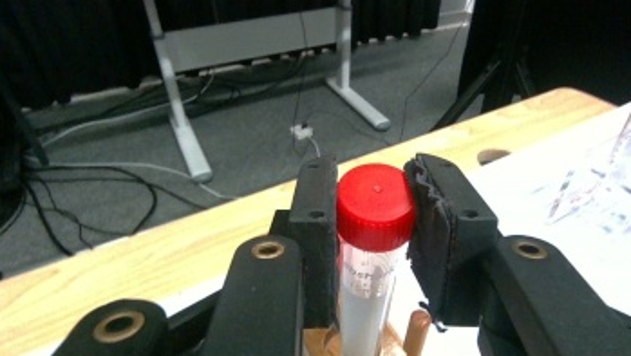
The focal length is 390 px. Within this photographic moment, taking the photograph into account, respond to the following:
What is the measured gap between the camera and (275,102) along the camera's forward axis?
71.64 inches

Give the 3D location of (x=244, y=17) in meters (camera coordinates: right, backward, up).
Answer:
(-0.328, -1.858, 0.756)

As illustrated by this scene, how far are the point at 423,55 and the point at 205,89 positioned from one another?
1.240 metres

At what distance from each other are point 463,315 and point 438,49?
97.23 inches

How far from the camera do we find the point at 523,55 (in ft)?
4.461

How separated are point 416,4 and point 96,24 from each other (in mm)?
1688

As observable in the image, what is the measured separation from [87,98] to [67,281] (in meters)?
1.806

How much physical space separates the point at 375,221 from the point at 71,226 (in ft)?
4.480

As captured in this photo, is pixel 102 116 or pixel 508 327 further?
pixel 102 116

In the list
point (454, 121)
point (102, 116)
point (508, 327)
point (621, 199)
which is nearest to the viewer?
point (508, 327)

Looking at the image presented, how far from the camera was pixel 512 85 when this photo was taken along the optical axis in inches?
57.06

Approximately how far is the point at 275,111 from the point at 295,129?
0.711 ft

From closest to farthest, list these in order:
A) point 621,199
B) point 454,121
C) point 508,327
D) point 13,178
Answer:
point 508,327 < point 621,199 < point 13,178 < point 454,121

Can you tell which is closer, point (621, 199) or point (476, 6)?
point (621, 199)

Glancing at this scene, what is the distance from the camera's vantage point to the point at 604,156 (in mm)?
283

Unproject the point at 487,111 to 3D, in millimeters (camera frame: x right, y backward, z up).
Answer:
(695, -1544, 270)

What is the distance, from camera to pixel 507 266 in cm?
6.3

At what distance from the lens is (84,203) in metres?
1.310

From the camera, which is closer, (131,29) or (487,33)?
(487,33)

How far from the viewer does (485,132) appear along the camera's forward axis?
47.7 cm

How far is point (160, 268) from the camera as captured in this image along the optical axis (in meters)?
0.327

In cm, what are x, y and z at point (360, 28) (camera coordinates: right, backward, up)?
(26.3, -224.1, 86.4)

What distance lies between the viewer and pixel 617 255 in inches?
11.44
